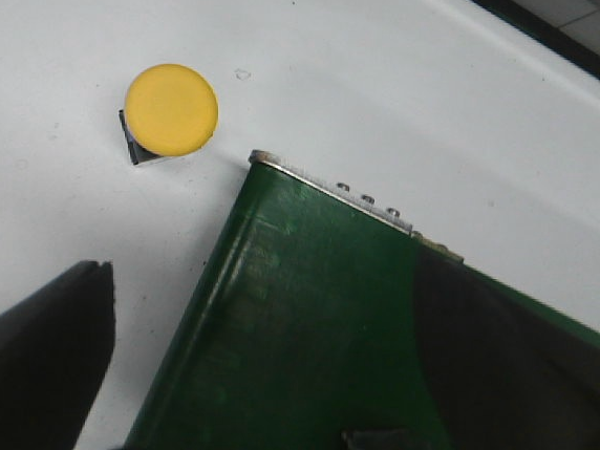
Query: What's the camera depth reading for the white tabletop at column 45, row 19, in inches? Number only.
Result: 10.7
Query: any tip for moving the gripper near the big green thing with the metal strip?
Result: go slow, don't bump the metal strip
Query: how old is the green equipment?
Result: can't tell from the photo
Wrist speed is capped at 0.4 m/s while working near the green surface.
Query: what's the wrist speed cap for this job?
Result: The wrist speed cap is 0.4 m/s.
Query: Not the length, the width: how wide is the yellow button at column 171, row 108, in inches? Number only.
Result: 1.6
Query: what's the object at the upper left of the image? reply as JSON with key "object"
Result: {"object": "yellow round button-like disc on a small dark base"}
